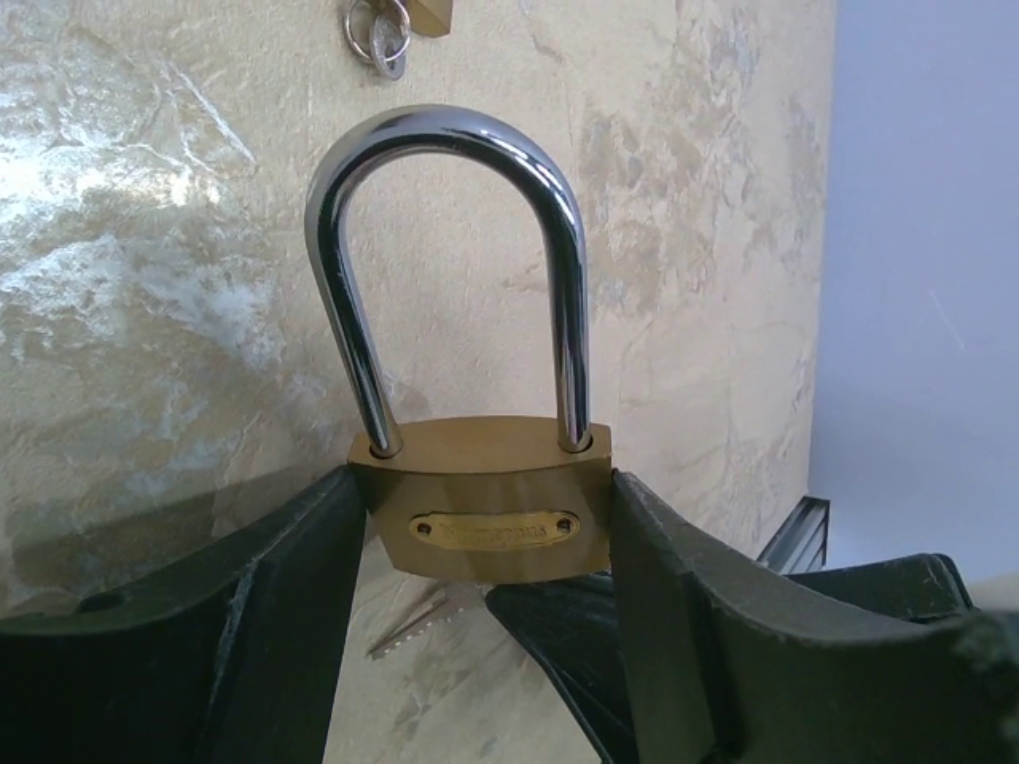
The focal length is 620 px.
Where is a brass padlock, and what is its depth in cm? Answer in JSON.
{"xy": [497, 500], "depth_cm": 13.0}
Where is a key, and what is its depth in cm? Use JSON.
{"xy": [440, 604], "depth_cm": 19.5}
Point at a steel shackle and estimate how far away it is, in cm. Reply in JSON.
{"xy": [408, 131], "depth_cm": 9.1}
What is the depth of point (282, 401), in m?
0.144
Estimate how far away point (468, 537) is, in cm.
13.6
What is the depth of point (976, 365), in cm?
52.9
